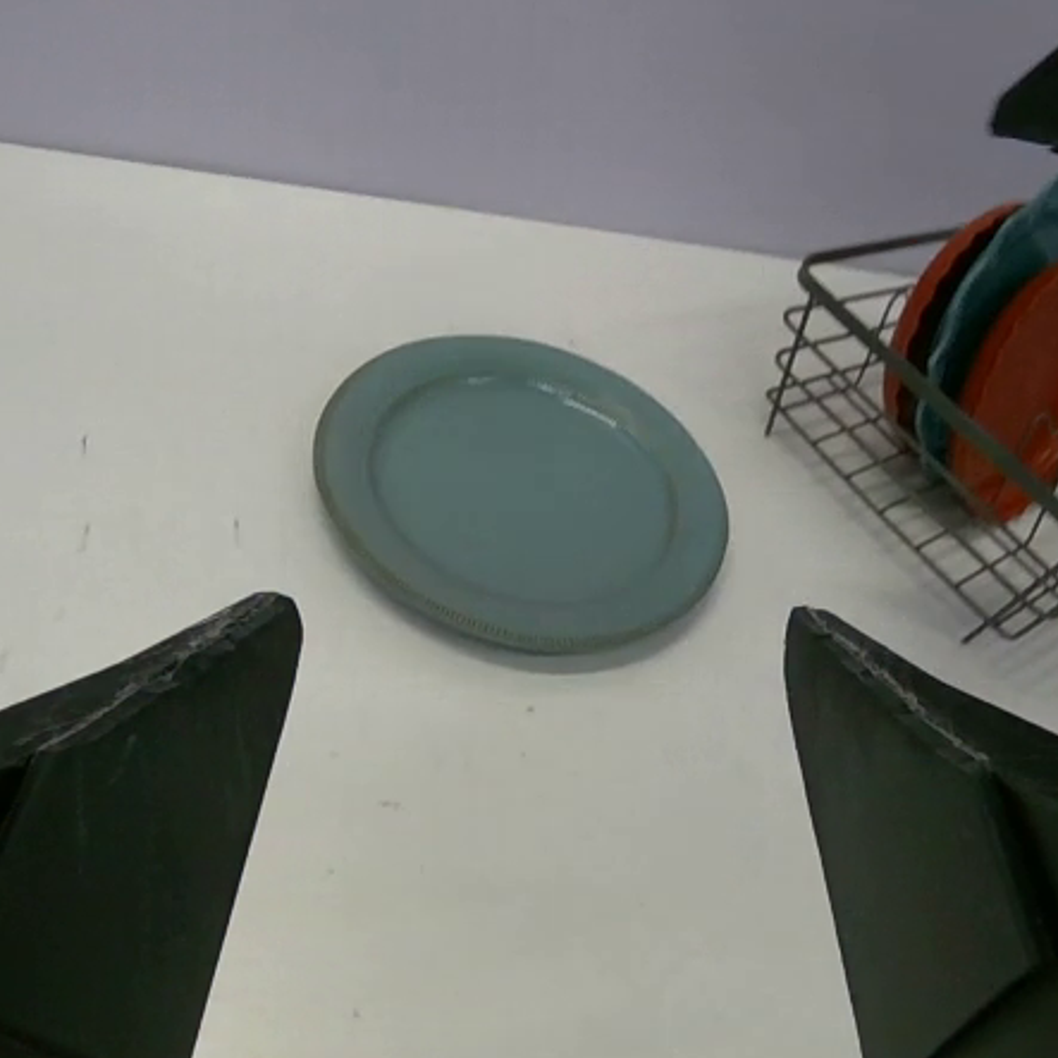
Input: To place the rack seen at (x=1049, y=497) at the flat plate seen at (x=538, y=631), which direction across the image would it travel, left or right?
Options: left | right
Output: left
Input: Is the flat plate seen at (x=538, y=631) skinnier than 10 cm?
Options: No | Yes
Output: No
